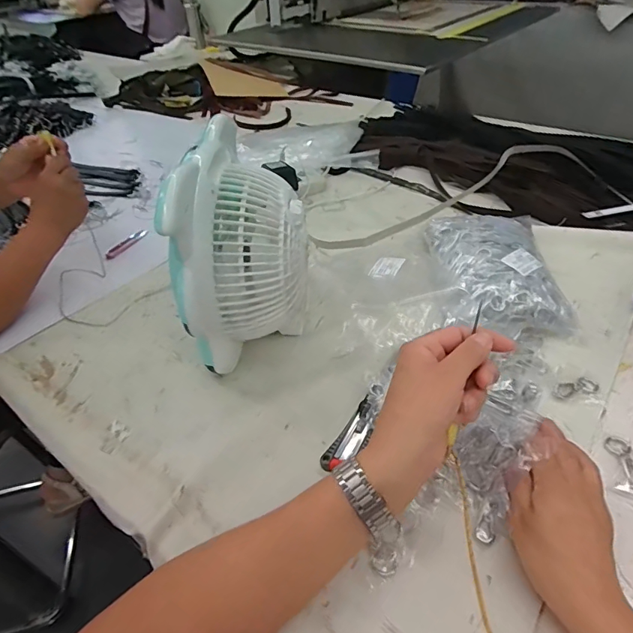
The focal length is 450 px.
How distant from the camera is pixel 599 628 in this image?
0.310m

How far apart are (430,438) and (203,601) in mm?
198

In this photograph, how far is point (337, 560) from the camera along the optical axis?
34.5 cm

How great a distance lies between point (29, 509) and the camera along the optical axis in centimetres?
125.3

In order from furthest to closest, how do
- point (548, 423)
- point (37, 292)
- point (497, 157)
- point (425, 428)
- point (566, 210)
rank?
point (497, 157) → point (566, 210) → point (37, 292) → point (548, 423) → point (425, 428)

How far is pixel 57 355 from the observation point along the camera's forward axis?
1.994 ft

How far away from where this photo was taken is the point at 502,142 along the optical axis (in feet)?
3.232

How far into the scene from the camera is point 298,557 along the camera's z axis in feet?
1.108

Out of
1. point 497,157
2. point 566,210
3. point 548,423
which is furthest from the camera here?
point 497,157

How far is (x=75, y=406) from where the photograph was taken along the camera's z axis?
0.550m

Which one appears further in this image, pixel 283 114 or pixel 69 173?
pixel 283 114

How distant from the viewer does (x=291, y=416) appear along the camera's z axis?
51.0 centimetres

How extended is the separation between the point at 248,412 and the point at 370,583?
211 millimetres

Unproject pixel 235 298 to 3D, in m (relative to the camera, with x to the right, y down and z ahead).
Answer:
(-0.085, -0.019, 0.477)

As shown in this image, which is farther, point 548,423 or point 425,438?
point 548,423

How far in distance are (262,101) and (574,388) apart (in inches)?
51.07

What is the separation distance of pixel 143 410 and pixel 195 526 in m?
0.163

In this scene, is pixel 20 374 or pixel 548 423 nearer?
pixel 548 423

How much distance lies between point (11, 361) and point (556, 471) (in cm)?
65.5

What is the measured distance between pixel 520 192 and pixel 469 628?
757 mm

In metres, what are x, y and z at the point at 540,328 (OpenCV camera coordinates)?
(0.297, 0.016, 0.598)

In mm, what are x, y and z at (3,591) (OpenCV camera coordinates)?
(-772, 678, 1130)

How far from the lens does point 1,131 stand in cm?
126.0
